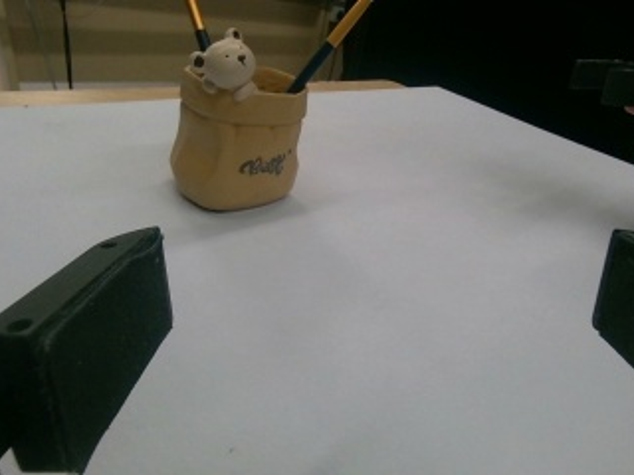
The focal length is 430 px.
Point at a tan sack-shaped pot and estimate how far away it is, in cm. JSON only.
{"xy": [232, 153], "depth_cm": 25.5}
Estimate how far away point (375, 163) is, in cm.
39.9
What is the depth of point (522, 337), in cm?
23.3
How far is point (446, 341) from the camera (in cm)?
21.9
